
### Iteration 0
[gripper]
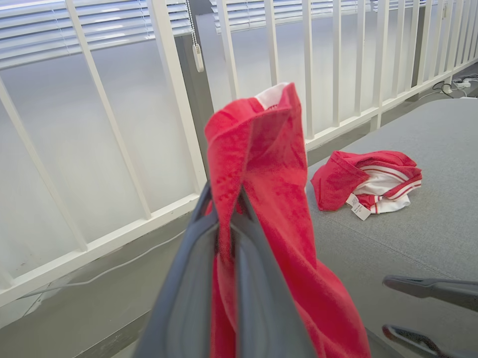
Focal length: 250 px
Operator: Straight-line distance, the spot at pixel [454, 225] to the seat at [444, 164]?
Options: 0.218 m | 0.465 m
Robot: 0.218 m
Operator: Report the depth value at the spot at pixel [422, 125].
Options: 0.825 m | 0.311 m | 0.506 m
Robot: 0.825 m
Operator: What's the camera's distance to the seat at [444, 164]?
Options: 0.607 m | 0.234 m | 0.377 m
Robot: 0.607 m
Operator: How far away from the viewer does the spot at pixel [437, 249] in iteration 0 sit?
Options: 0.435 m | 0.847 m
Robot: 0.435 m
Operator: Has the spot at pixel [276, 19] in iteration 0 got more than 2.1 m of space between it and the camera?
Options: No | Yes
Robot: No

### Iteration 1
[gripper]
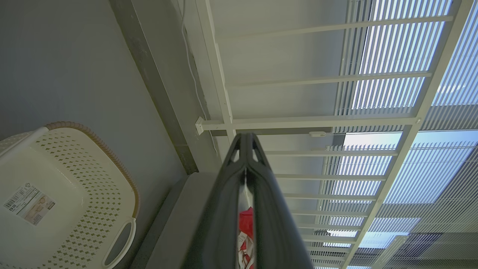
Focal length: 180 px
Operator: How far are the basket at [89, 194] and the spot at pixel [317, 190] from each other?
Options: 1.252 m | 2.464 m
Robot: 1.252 m
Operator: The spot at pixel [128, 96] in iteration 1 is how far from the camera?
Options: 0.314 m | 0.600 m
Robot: 0.600 m
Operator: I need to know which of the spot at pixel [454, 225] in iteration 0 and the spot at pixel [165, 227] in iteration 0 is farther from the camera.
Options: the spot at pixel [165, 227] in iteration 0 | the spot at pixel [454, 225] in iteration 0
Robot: the spot at pixel [165, 227] in iteration 0
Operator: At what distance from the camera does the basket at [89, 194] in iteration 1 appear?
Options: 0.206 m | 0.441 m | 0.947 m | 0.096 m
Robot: 0.441 m
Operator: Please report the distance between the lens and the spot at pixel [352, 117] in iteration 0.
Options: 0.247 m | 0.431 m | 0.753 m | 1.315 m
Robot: 1.315 m
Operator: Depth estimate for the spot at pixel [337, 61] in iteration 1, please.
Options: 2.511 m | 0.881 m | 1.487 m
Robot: 0.881 m
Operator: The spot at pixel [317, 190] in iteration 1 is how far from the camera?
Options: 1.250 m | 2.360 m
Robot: 1.250 m
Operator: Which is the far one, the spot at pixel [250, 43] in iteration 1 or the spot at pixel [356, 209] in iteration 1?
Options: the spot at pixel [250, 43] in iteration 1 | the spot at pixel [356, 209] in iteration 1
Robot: the spot at pixel [356, 209] in iteration 1
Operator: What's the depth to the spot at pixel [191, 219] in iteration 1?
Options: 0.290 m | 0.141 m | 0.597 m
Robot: 0.597 m
